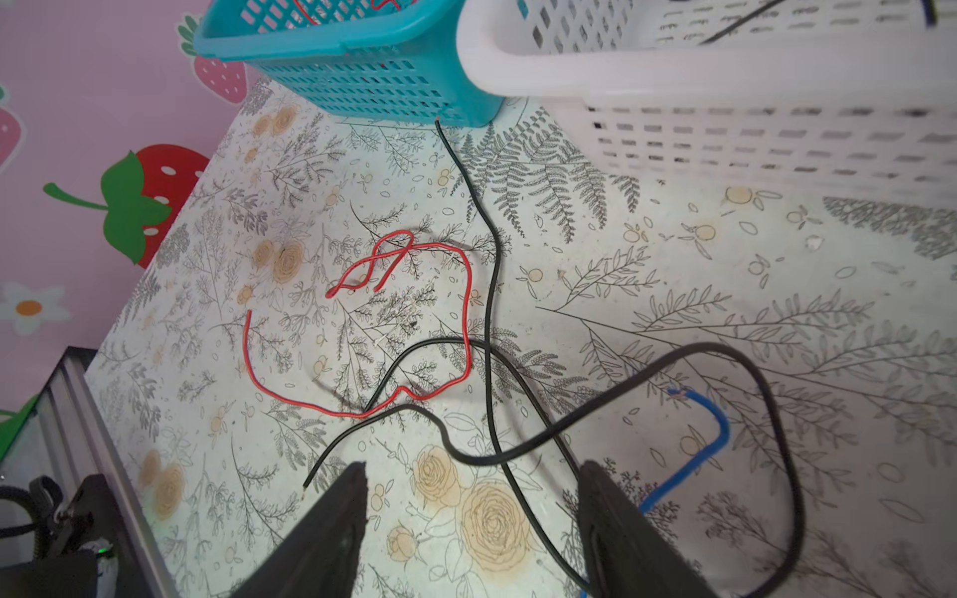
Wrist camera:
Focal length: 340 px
Operator: From the viewpoint of someone looking back toward the camera, is the white basket at column 819, row 98 on their left or right?
Robot: Left
Operator: If the white basket at column 819, row 98 must leave the photo by the nearest side, which way does it travel, left or right?
Robot: Right
